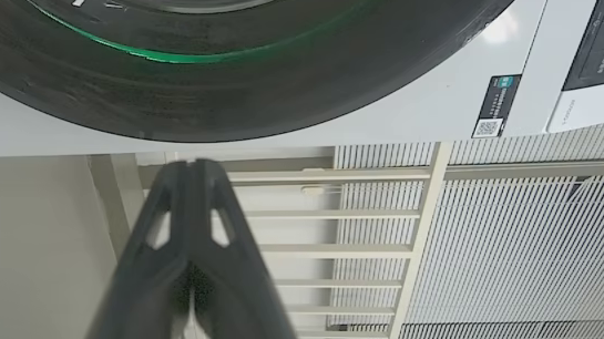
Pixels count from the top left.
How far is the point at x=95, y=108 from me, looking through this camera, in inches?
15.7 inches.

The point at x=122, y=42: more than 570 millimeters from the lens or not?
No.

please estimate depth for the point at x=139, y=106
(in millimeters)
402 millimeters.

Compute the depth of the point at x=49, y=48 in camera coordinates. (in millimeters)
375 millimeters.

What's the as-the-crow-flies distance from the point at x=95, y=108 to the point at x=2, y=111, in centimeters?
9.4 centimeters.

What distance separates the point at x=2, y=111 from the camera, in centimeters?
41.8 centimeters.

